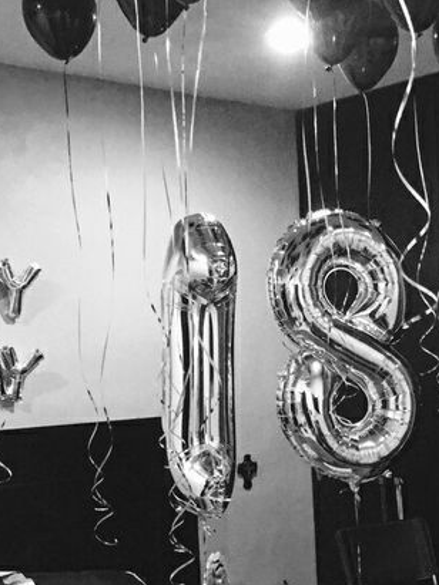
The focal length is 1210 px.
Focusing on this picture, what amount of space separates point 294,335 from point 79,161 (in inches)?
107

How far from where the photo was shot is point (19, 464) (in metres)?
4.39

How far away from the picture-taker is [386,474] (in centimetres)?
495

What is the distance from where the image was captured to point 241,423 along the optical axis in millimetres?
5306

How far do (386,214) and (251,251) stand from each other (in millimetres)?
614

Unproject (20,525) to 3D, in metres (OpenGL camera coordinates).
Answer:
(-0.71, -0.84, -4.34)

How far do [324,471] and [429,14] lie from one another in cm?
173

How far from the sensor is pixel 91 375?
4.79m

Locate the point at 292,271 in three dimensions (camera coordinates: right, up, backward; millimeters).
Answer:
(138, 39, -2286)

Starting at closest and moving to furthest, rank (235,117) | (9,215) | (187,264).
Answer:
(187,264), (9,215), (235,117)

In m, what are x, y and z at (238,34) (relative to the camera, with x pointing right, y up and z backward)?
(0.07, 0.88, -4.35)

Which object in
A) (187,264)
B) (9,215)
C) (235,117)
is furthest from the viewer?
(235,117)

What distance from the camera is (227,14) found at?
4119mm

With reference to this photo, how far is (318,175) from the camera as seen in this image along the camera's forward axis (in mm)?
5352

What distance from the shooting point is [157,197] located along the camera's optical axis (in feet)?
16.4

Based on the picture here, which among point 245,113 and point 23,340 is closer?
point 23,340

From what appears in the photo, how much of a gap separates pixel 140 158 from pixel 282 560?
1869 millimetres

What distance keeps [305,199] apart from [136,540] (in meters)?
1.83

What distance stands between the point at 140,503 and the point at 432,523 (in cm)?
124

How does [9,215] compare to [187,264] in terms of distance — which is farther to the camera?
[9,215]

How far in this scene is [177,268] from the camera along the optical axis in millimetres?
2394

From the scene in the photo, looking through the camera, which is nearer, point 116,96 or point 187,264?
point 187,264

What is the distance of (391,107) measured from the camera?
527cm
